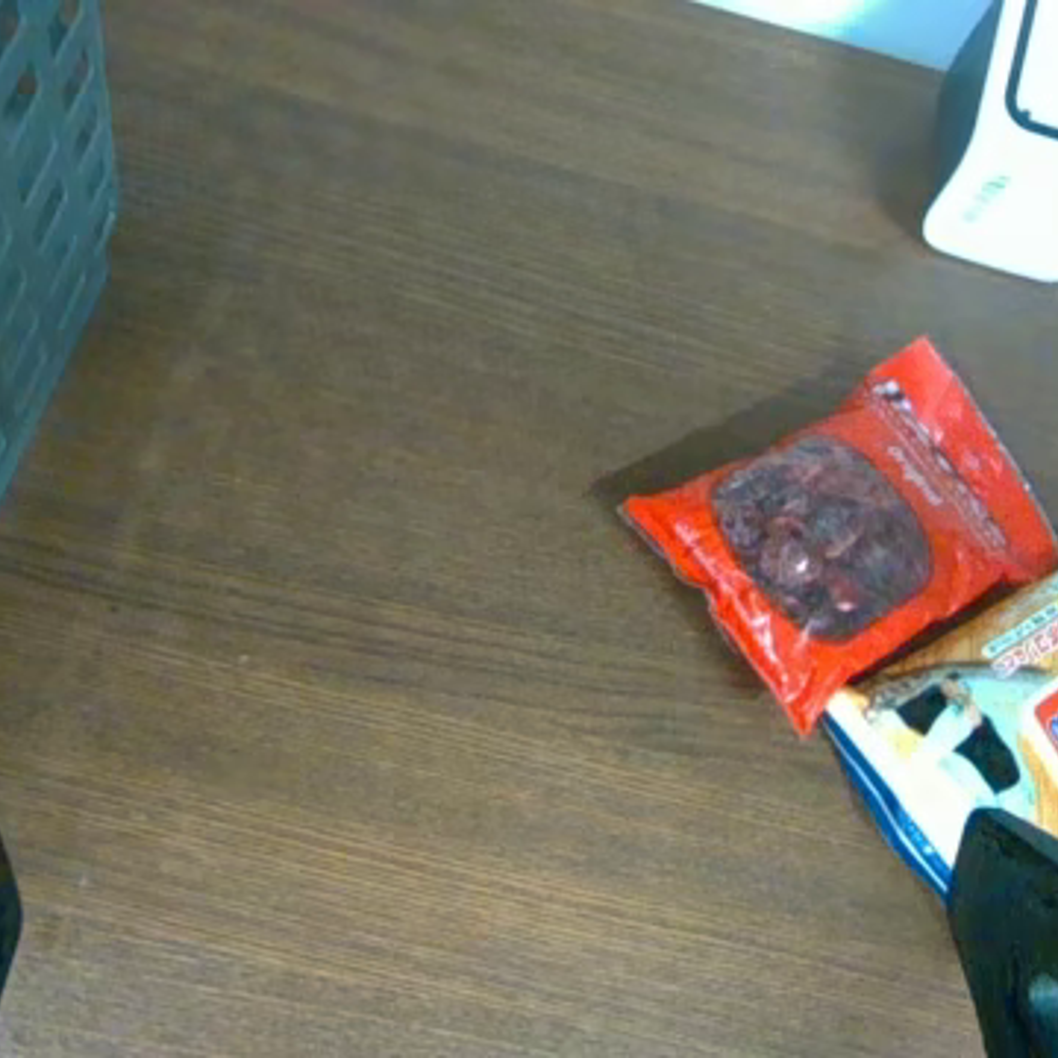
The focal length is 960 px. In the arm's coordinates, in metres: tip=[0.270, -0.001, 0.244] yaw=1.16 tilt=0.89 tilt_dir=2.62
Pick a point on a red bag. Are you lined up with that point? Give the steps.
Red bag: pixel (856, 530)
Where the gripper would land if lowered straight down: (375, 936)
Gap right in the picture ~ 0.181 m
Gap up in the picture ~ 0.152 m
Picture right, in the arm's axes = (cos(yaw), sin(yaw)) = (cos(1.16), sin(1.16)) = (0.399, 0.917)
Picture up, in the arm's axes = (-sin(yaw), cos(yaw)) = (-0.917, 0.399)
Move = gap right * picture right + gap up * picture up = 0.181 * (0.399, 0.917) + 0.152 * (-0.917, 0.399) = (-0.067, 0.227) m
Goal = tip + move = (0.270, -0.001) + (-0.067, 0.227) = (0.203, 0.226) m
Distance to move = sqrt((-0.067)**2 + 0.227**2) = 0.237 m
Lined up (within 0.02 m)? 0.237 >= 0.02, so no
